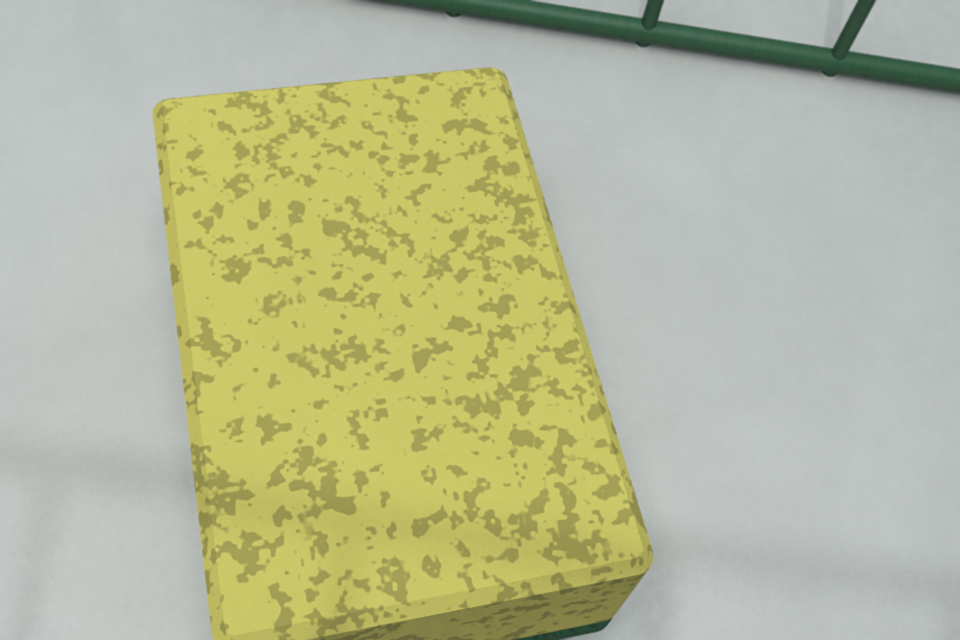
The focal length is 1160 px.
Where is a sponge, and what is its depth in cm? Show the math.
Pixel: (387, 369)
Opposite edges: (184, 389), (588, 343)
Size in pixels = √((588 - 184)² + (389 - 343)²) = 407 px
Real size ≈ 6.5 cm
Depth = focal length · real size / size in pixels = 1160 · 6.5 / 407 = 18.5 cm
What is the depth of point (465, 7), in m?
0.27
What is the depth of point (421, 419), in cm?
17.9
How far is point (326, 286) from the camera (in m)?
0.19
